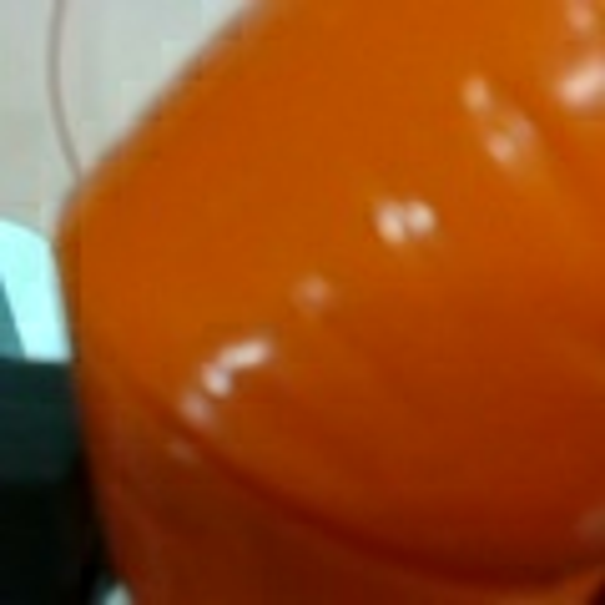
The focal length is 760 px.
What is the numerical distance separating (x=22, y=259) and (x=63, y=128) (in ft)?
0.134

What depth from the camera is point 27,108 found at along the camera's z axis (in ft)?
0.514

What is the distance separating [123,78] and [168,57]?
0.011m

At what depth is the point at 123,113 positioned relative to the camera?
0.552 feet

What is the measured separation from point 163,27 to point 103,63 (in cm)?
1.5

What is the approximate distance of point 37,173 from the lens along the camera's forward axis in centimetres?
16.1

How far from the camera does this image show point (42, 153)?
160 mm

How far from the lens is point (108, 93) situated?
16.6cm

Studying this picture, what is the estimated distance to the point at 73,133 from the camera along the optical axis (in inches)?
6.54

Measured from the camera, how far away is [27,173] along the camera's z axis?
161mm

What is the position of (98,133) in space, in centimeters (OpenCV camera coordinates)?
(-5.0, -4.2, 16.8)

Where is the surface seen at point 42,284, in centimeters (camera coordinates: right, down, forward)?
(-7.1, -1.0, 19.2)

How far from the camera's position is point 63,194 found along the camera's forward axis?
0.535 ft

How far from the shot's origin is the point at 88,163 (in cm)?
16.8

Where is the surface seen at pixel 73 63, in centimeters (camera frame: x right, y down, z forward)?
(-5.3, -5.5, 16.2)
